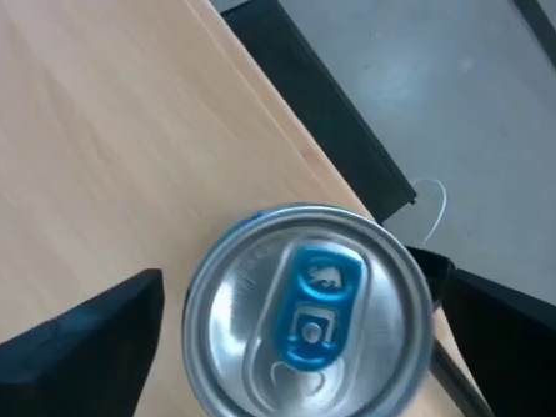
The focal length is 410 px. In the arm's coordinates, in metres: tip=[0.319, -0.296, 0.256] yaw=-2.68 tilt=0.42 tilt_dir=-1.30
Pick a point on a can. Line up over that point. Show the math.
Can: pixel (309, 310)
Going straight down, the gripper lands at: (295, 280)
Error right in the picture ≈ 0.004 m
Error up in the picture ≈ -0.010 m
Picture right, in the arm's axes = (cos(yaw), sin(yaw)) = (cos(-2.68), sin(-2.68)) = (-0.895, -0.445)
Picture up, in the arm's axes = (-sin(yaw), cos(yaw)) = (0.445, -0.895)
Move = error right × picture right + error up × picture up = 0.004 × (-0.895, -0.445) + (-0.010) × (0.445, -0.895) = (-0.008, 0.007) m
New position = tip + move = (0.319, -0.296) + (-0.008, 0.007) = (0.311, -0.289) m
Length of the move = √((-0.008)² + 0.007²) = 0.011 m
Lined up already (within 0.02 m)? 0.011 < 0.02, so yes
